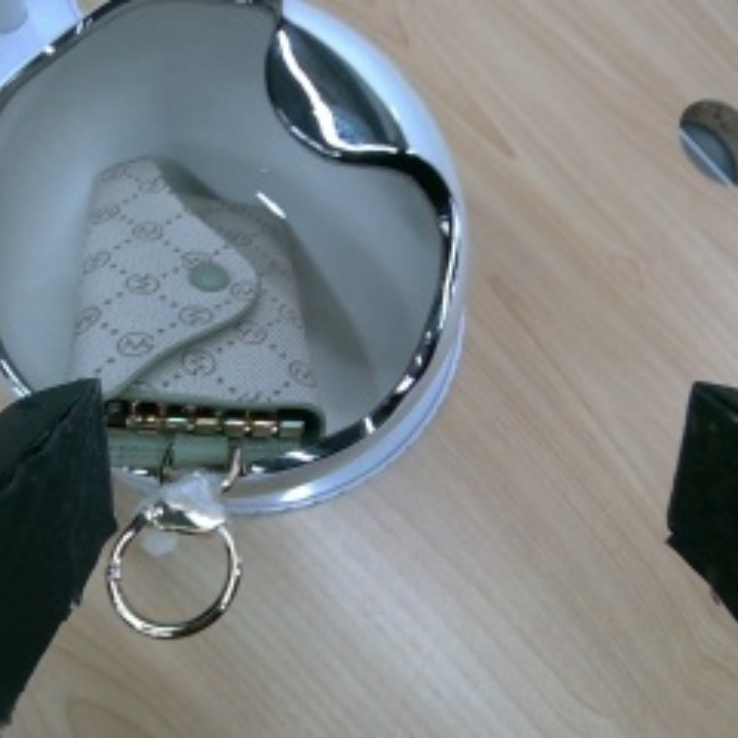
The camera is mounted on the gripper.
**would the grey patterned key pouch be more than 10 cm across**
No

**How far into the scene is the grey patterned key pouch, counting from the camera? (Unit: cm)**
Roughly 16.3 cm

